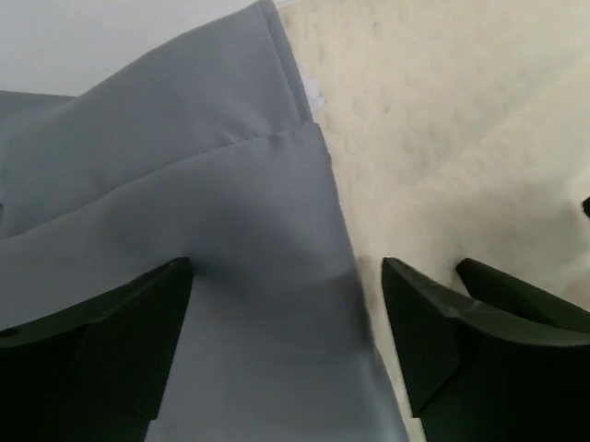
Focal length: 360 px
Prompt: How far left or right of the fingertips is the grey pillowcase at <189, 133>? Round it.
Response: Left: 4 centimeters

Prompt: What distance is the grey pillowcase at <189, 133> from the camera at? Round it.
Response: About 15 centimeters

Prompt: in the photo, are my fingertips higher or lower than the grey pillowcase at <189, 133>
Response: Lower

